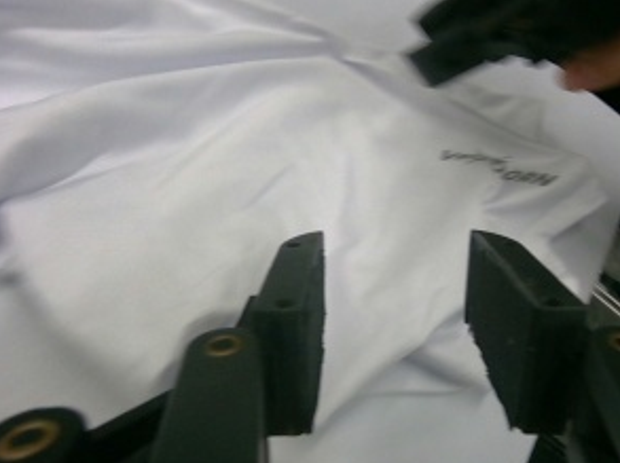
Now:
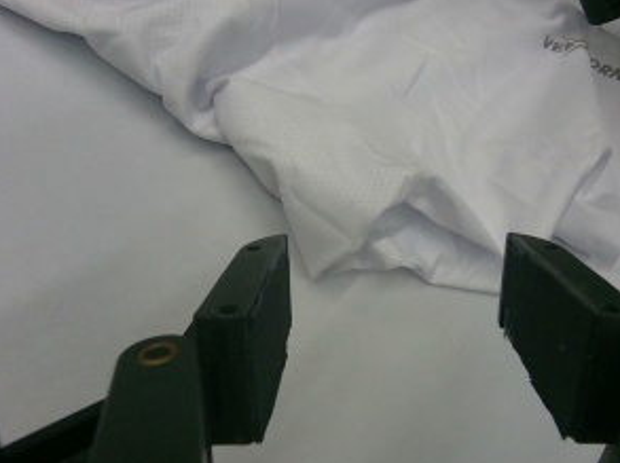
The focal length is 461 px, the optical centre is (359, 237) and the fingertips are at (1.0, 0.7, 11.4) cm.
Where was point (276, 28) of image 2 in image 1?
[99, 139]
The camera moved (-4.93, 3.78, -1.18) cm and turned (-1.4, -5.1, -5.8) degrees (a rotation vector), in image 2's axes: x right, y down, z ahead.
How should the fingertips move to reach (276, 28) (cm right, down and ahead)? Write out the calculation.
Match in image 1: (99, 139)
Lens distortion: small
With the camera's turn undone = (99, 139) rotated by (1.4, 5.1, 5.8) degrees = (160, 109)
Shift in x = 160 - 276 = -116 px
Pixels from centre = 160 - 359 = -199 px
Depth = (focal length * move right - pixels from centre * move ahead) / shift = (461 * (-4.93) - (-199) * (-1.18)) / (-116) = (-2272.73 - 234.82) / (-116) = -2507.55 / (-116) = 21.6 cm
Right of the camera ~ -4.0 cm
Down from the camera ~ -9.9 cm
Offset = (right, down, depth) - fingertips = (-4.0, -9.9, 21.6) - (1.0, 0.7, 11.4) = (-5.0, -10.6, 10.2) cm
If I closed now, would that point be between the fingertips? no
